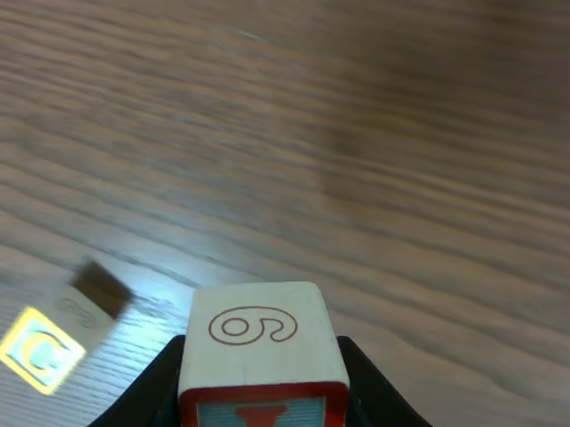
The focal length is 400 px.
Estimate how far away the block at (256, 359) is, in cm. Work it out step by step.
True size ≈ 3.0 cm
Opposite edges: (182, 359), (342, 359)
Size in pixels = 342 - 182 = 160 px
Distance = focal length · true size / size in pixels = 400 · 3.0 / 160 = 7.5 cm
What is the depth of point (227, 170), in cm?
17.8
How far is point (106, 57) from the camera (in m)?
0.176
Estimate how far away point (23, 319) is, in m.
0.163
